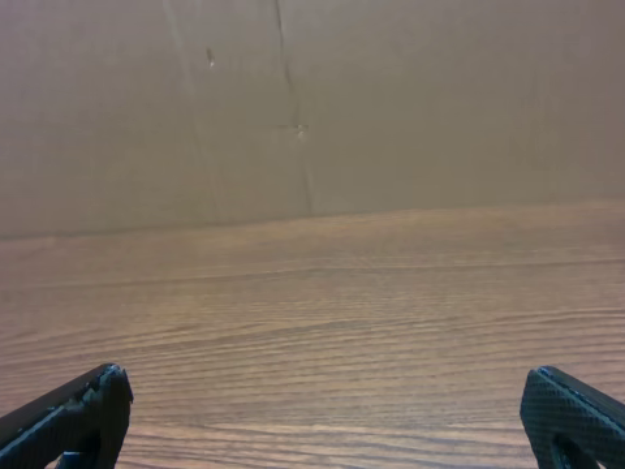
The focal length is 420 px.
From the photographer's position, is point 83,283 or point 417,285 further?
point 83,283

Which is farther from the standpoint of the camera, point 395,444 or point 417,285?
point 417,285

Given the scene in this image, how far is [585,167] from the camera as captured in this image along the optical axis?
1.824 feet

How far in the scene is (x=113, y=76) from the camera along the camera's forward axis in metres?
0.59

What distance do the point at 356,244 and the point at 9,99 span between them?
0.55 m

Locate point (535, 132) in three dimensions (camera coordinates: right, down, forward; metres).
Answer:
(0.296, -0.135, 0.546)

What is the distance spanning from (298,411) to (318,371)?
0.04 m

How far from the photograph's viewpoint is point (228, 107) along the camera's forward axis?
0.59 metres

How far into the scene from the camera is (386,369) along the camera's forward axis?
346 mm

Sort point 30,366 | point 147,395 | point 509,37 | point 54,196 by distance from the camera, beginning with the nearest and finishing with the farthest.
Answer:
1. point 147,395
2. point 30,366
3. point 509,37
4. point 54,196

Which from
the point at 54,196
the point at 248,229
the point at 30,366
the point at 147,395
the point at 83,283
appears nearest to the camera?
the point at 147,395

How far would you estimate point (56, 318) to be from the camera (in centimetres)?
49.1

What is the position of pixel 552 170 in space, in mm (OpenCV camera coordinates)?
(329, -88, 564)

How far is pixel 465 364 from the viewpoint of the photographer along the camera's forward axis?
337 mm

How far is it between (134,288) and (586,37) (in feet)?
2.06

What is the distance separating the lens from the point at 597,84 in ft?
1.67

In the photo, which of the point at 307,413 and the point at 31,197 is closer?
the point at 307,413

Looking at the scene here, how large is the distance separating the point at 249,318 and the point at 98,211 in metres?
0.40

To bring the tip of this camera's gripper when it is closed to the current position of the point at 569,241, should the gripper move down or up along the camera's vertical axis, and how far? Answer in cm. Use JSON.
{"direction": "up", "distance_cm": 2.6}

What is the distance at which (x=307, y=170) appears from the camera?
24.22 inches

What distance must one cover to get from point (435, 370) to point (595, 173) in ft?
1.34

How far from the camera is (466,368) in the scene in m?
0.33

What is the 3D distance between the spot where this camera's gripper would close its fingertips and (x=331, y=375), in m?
0.27

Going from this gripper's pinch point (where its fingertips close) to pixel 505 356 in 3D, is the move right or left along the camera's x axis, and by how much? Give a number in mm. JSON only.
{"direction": "right", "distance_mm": 155}

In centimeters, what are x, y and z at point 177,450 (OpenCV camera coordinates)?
(-9.7, 15.5, 30.6)

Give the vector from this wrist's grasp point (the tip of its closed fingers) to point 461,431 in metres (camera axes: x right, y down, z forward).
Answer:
(0.099, 0.100, 0.189)

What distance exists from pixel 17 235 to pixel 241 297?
0.51m
